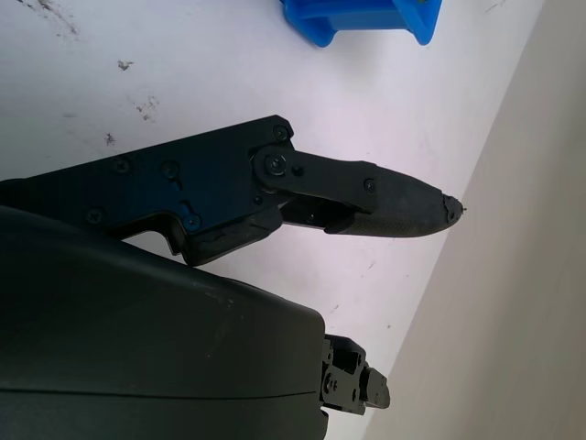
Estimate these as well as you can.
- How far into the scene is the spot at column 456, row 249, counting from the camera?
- 51.4 centimetres
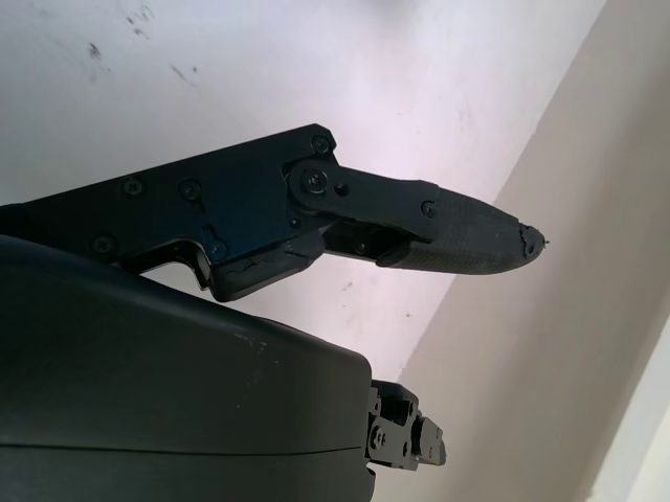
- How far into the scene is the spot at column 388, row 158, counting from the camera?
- 31.6 centimetres
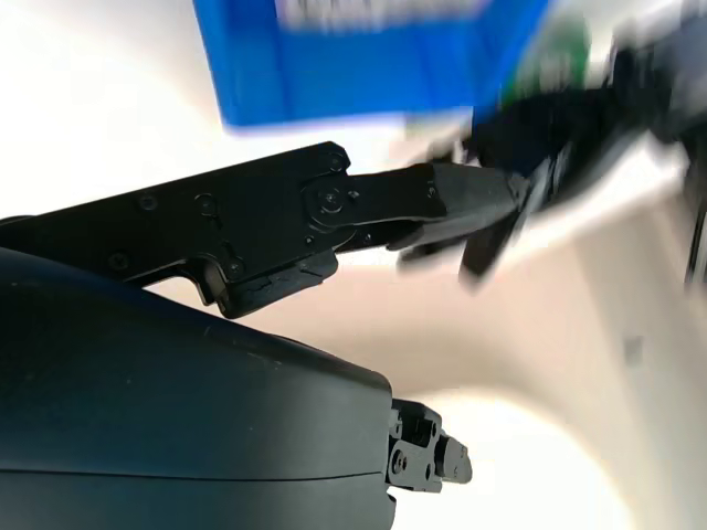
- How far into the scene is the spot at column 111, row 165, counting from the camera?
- 34.6 centimetres
